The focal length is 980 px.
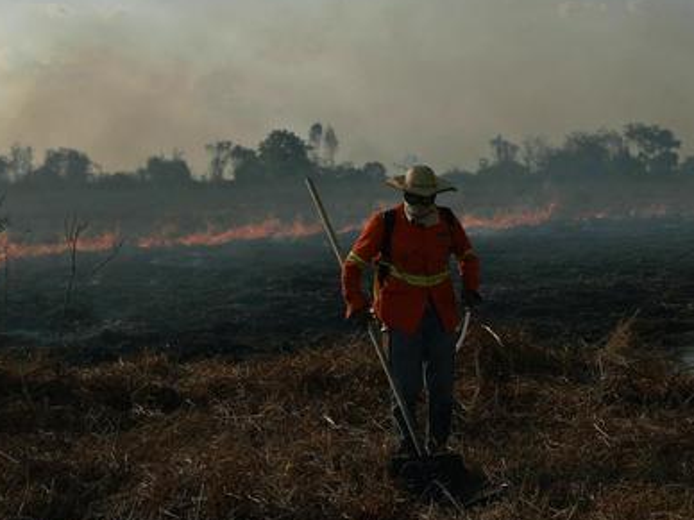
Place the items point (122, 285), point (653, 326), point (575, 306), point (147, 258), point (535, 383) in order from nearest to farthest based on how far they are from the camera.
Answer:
point (535, 383) < point (653, 326) < point (575, 306) < point (122, 285) < point (147, 258)

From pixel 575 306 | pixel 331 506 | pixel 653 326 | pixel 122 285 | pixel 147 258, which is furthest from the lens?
pixel 147 258

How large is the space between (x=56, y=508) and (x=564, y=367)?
4.88 metres

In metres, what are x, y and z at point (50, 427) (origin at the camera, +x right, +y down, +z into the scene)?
(-2.30, 1.32, 7.80)

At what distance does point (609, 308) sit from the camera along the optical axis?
21989mm

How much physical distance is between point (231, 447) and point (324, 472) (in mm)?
907

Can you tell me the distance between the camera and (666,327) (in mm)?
18725

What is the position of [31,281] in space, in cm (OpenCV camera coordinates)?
(-1021, 73, 3266)

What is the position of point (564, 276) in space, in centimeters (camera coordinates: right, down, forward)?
(671, 52, 2966)

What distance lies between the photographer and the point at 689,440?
691 centimetres

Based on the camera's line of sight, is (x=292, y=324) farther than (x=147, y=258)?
No

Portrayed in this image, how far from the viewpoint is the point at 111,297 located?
86.1 ft

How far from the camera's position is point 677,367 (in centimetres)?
901

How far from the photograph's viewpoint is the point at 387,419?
26.0 feet

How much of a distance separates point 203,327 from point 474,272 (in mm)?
13652

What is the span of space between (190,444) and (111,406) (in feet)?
5.26

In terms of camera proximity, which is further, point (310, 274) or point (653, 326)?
point (310, 274)

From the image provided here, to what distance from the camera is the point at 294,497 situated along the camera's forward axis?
18.6 ft

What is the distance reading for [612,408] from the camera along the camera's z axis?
7.83 m

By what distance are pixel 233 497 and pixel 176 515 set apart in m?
0.33

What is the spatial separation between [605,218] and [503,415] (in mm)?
67203

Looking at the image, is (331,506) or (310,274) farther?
(310,274)

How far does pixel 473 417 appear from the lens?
7853 millimetres
